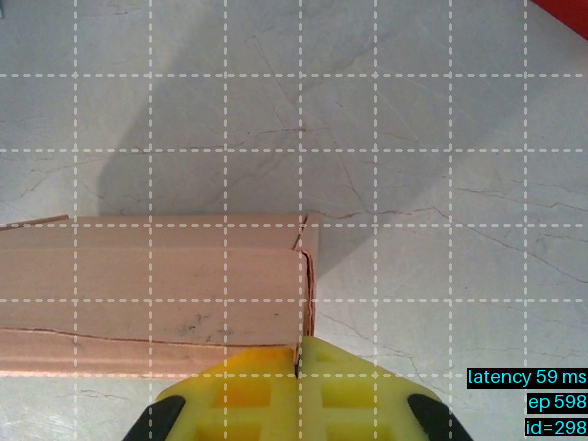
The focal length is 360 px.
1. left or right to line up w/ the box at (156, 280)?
Left!
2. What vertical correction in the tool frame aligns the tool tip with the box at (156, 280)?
Go 0.8 cm up.
